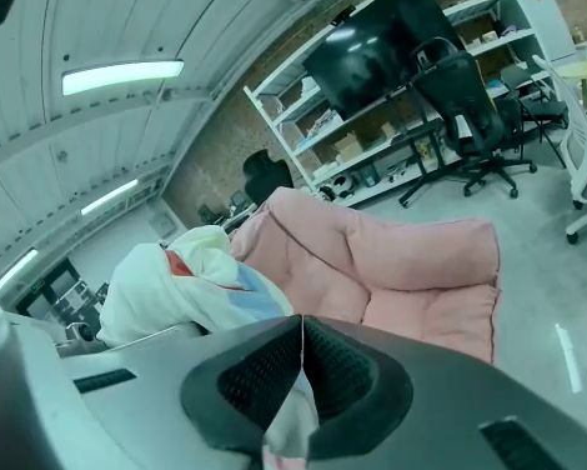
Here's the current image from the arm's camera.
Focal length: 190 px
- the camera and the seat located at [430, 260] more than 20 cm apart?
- Yes
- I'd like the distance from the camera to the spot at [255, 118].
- 263 cm
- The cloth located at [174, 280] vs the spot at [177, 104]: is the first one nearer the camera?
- Yes
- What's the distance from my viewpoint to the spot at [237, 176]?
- 339 cm
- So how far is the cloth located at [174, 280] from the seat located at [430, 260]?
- 50 cm
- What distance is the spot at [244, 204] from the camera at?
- 345 cm
